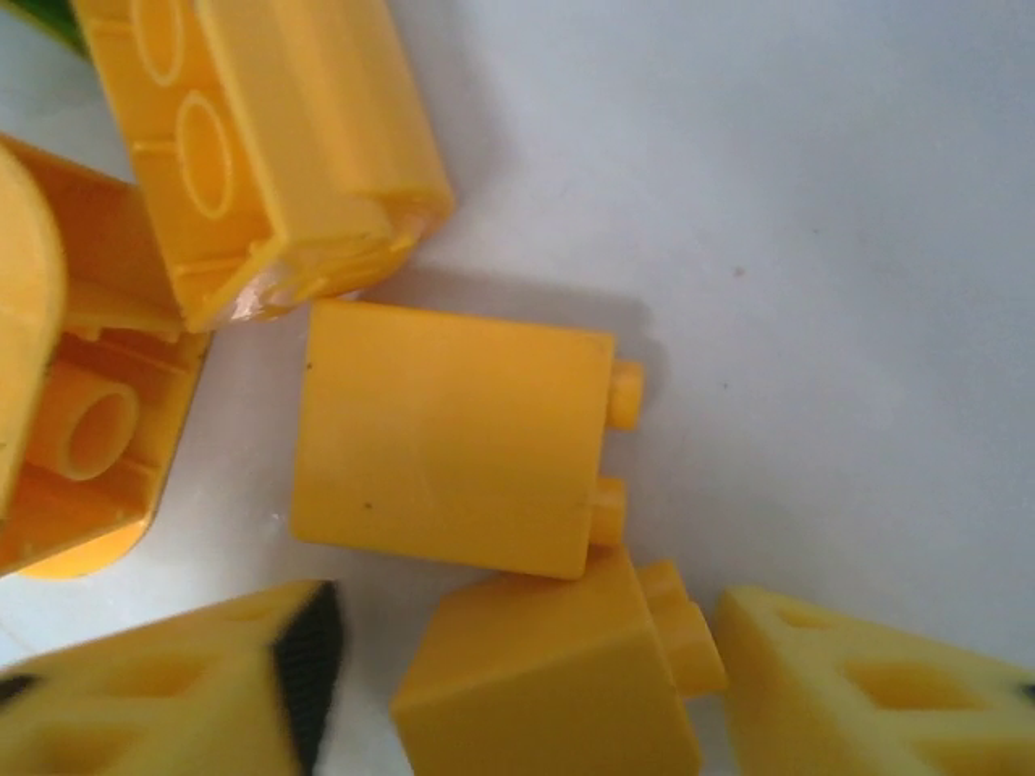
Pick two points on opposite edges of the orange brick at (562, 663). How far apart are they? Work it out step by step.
Physical size ≈ 3.6 cm
Edge pixels: (412, 665), (716, 661)
Apparent size = √((716 - 412)² + (665 - 661)²) = 304 px
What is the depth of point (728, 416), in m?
0.09
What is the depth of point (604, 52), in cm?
9.1
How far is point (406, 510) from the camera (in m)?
0.08
